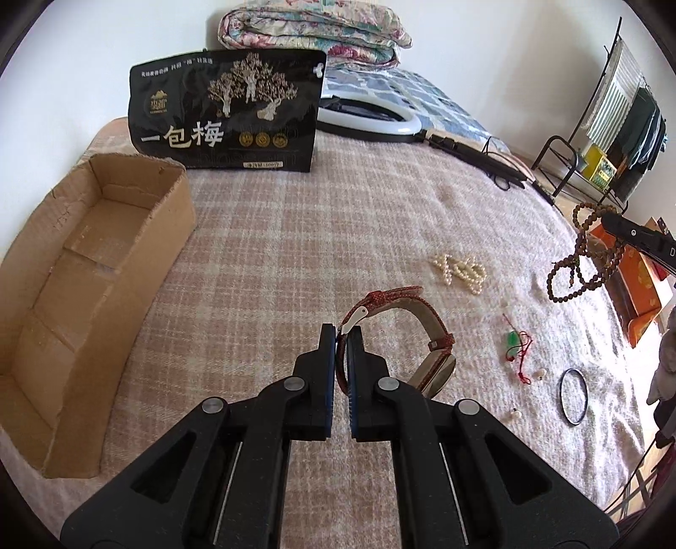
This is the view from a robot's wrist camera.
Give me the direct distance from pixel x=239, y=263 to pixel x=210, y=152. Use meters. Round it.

approx. 0.15 m

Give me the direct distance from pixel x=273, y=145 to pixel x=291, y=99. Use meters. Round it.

approx. 0.06 m

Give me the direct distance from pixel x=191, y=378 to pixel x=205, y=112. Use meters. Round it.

approx. 0.26 m

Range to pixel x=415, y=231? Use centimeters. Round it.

approx. 26 cm

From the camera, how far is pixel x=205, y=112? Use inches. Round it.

approx. 9 in

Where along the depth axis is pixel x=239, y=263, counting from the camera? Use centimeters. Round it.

approx. 20 cm

